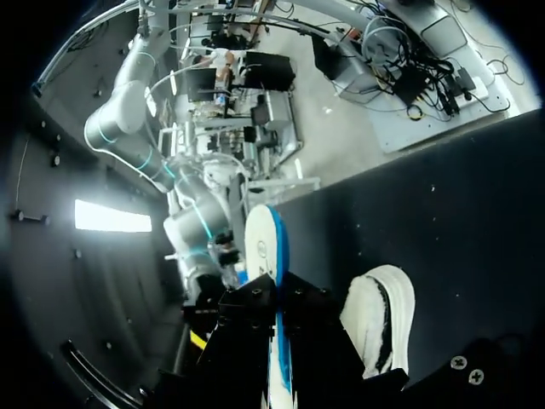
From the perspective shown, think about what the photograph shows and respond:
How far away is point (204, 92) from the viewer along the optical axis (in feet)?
5.42

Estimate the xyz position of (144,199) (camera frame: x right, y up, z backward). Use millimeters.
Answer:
(-3060, 220, -3318)

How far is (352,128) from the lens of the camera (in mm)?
1063

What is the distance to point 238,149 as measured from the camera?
11.764 ft

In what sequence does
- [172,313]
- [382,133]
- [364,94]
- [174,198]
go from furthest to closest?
[172,313] > [174,198] > [382,133] > [364,94]

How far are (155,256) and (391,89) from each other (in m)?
5.16

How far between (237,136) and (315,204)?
3572 mm

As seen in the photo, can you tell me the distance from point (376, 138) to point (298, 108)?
3.518ft

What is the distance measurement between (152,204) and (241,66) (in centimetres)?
391.3

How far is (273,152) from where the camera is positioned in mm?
2357

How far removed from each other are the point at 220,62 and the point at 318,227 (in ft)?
7.82

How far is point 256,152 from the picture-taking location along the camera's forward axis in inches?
124.67

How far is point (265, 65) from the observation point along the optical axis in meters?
1.46

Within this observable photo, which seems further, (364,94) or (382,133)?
(382,133)

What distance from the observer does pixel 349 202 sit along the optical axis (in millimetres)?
255

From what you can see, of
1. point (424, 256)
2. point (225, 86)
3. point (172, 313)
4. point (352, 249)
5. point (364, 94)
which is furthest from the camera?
point (172, 313)

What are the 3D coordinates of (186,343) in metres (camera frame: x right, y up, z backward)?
(-2.151, -3.171, -2.946)

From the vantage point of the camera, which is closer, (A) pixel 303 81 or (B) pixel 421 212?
(B) pixel 421 212

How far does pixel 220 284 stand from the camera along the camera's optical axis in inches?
13.31

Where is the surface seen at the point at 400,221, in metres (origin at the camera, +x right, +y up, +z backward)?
(0.141, -0.013, -0.171)

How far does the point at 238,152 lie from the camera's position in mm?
3354

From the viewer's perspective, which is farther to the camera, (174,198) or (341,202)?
(174,198)

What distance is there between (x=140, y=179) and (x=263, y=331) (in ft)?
13.90
